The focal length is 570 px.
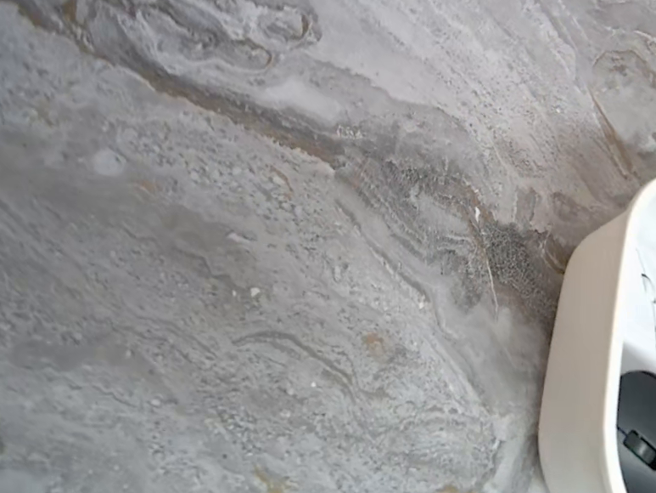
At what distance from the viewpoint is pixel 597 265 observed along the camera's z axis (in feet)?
0.75

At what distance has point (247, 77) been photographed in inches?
10.14

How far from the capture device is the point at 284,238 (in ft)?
0.80

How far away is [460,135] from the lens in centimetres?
27.8

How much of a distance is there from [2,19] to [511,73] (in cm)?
22.2

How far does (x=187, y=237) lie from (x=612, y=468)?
172 mm

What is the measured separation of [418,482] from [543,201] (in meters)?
0.14

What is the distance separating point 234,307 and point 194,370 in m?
0.02

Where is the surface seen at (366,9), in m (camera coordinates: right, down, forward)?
(0.020, -0.110, 0.281)

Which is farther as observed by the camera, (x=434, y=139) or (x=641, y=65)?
(x=641, y=65)

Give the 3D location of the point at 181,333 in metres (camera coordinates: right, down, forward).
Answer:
(-0.048, 0.028, 0.228)

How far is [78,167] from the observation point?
0.23 m

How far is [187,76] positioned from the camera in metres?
0.25

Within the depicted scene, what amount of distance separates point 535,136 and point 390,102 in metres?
0.08

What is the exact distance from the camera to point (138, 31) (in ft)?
0.82

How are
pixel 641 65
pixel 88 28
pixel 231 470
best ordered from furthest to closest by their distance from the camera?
pixel 641 65 > pixel 88 28 > pixel 231 470

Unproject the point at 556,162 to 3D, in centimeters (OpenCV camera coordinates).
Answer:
(12.4, -4.2, 29.0)

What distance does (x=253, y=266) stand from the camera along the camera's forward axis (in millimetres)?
239

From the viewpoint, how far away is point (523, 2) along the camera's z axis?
31.2 centimetres

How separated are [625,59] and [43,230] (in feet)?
1.03

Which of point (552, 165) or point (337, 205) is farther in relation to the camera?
point (552, 165)

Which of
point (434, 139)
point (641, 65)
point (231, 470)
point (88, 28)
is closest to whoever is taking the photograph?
point (231, 470)

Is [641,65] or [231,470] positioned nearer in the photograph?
[231,470]
